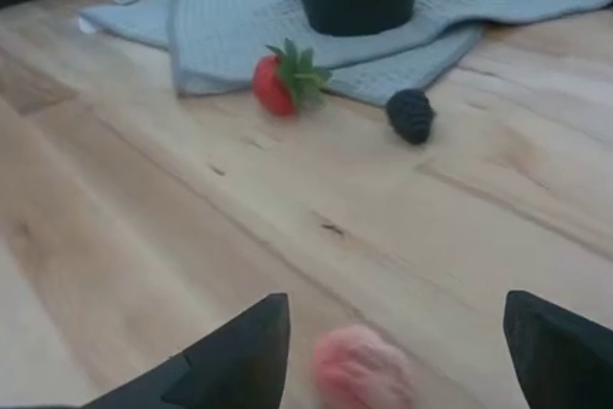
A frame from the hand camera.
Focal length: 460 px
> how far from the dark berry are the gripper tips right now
5.4 inches
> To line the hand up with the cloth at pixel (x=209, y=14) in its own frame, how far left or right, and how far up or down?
left by 5.2 inches, up by 3.5 inches
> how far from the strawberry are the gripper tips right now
6.9 inches
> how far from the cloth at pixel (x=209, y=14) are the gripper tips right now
14.4 inches
